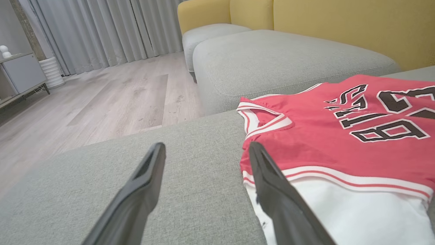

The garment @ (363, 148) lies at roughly 0.232 meters from the camera.
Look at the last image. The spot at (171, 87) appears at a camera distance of 1.803 meters.
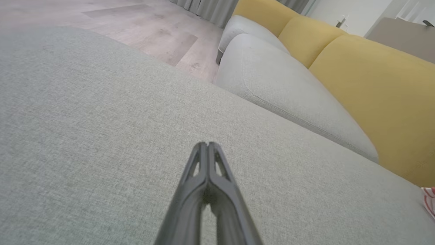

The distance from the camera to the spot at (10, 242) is 0.100 meters.
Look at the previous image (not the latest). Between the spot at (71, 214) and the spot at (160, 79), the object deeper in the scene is the spot at (160, 79).
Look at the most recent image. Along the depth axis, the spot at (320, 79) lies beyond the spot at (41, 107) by 1.197 meters.
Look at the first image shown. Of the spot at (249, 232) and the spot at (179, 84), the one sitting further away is the spot at (179, 84).
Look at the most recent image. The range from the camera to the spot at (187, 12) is 3.060 meters.
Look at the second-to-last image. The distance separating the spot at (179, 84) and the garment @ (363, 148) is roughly 1.731 meters.
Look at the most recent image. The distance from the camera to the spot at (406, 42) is 1.295 meters.
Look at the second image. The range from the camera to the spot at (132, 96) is 0.249 meters.
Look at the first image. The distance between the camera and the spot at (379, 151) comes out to 0.226 meters.
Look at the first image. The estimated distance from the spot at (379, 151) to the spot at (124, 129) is 1.230 meters.
